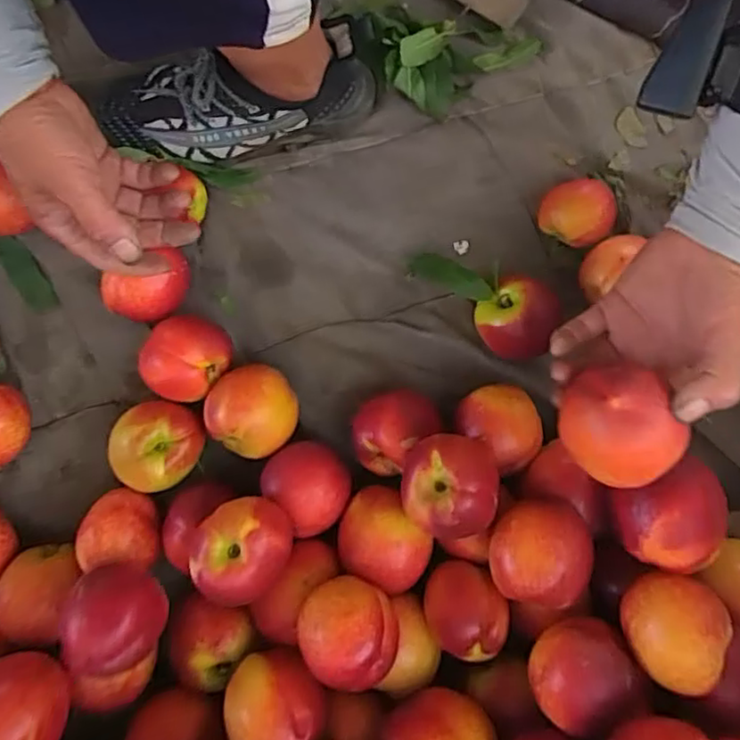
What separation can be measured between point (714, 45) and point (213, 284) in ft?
1.293

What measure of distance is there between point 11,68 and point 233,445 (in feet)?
0.918

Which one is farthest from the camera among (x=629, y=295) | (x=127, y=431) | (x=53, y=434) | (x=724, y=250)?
(x=53, y=434)

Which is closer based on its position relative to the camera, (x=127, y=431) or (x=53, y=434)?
(x=127, y=431)

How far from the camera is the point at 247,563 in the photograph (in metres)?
0.419

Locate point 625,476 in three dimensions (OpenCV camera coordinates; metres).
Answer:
(0.132, 0.052, 0.341)

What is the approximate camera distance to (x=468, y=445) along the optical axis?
1.400 feet

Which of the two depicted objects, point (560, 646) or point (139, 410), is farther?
point (139, 410)

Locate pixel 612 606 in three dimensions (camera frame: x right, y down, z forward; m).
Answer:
(0.168, 0.157, 0.471)

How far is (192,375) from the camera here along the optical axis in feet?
1.547

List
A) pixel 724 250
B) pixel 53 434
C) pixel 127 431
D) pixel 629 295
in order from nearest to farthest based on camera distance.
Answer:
1. pixel 724 250
2. pixel 629 295
3. pixel 127 431
4. pixel 53 434

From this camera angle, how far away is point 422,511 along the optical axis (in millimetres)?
416

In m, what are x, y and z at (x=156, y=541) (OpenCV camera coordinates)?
(-0.148, 0.114, 0.479)

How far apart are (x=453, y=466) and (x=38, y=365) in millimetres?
340

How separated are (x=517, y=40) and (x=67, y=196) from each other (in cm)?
40.9

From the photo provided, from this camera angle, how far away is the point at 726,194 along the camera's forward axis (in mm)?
323

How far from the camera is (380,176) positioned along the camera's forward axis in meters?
0.528

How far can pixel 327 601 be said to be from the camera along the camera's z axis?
419 millimetres

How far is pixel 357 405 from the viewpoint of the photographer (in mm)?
513

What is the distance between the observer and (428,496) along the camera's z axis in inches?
16.41

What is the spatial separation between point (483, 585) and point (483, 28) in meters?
0.454

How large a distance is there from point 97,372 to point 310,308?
17.4 centimetres
